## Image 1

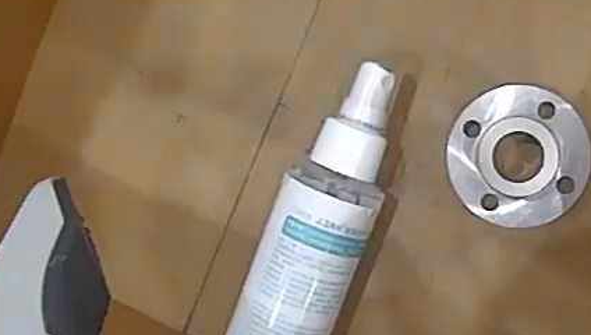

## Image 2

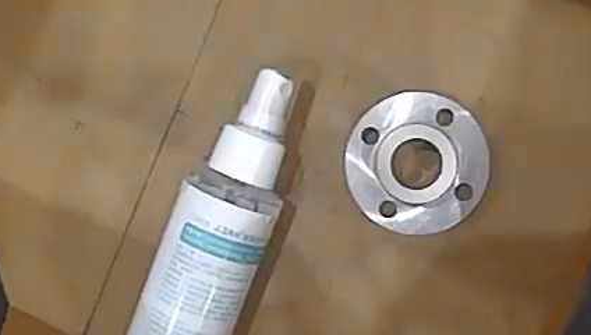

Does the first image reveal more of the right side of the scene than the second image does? no
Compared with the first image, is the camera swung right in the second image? yes
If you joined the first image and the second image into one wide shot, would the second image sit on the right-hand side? yes
